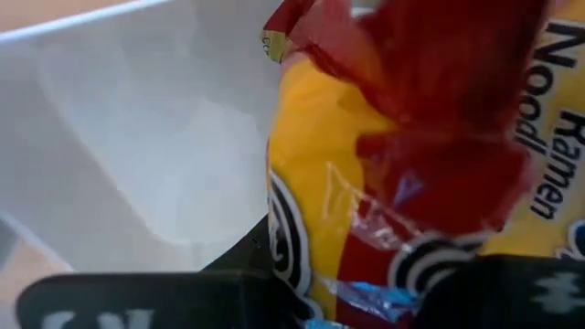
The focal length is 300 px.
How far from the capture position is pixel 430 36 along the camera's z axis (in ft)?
0.23

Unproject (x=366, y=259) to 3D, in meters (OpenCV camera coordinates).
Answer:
(0.015, 0.019, 0.061)

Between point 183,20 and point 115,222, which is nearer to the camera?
point 183,20

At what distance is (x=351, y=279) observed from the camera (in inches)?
2.44

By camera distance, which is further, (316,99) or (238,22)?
(238,22)

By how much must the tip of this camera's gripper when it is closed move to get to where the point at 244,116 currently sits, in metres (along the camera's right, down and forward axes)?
(-0.033, -0.041, 0.030)

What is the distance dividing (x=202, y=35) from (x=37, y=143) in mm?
87

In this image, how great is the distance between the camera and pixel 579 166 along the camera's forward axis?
0.07m

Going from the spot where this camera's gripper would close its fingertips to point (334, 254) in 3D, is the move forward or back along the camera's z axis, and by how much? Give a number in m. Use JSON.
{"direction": "back", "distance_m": 0.047}

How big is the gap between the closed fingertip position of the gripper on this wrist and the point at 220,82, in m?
0.07

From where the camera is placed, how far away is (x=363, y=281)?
61mm

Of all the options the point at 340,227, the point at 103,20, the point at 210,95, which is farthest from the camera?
the point at 210,95

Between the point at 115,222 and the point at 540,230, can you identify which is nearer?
the point at 540,230

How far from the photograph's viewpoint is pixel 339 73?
0.07 meters

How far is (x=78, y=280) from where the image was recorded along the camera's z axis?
0.114 feet

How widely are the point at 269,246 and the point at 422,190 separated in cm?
3.6

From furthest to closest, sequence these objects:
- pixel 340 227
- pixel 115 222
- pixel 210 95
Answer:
1. pixel 115 222
2. pixel 210 95
3. pixel 340 227

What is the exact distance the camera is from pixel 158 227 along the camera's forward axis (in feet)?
0.59

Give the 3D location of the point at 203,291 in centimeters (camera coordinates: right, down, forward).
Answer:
(-1.1, 1.5, 3.5)

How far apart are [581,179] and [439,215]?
0.136 ft

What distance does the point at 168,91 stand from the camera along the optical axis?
12.8cm

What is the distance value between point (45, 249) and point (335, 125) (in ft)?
0.62

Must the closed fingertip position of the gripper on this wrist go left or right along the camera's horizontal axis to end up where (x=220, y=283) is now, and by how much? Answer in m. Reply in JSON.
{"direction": "left", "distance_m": 0.019}

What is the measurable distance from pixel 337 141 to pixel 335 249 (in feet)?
0.08

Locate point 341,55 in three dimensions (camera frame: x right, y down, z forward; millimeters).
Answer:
(12, -27, 72)

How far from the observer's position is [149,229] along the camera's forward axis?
179mm

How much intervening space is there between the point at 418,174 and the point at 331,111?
0.078 ft
